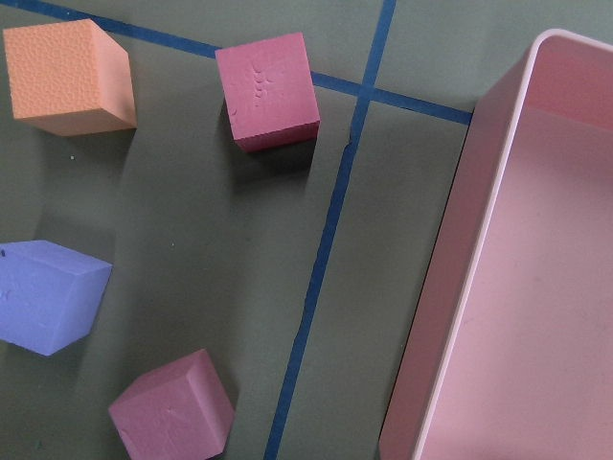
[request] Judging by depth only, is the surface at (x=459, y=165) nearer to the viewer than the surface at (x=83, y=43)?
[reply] no
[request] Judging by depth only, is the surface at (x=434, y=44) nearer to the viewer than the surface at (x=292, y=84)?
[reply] no
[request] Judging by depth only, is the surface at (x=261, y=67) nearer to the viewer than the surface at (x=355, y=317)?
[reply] yes
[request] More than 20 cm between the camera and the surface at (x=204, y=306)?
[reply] yes
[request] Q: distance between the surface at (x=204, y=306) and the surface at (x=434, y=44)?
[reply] 27.9 cm
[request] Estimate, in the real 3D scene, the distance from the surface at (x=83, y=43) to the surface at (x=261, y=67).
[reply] 11.8 cm
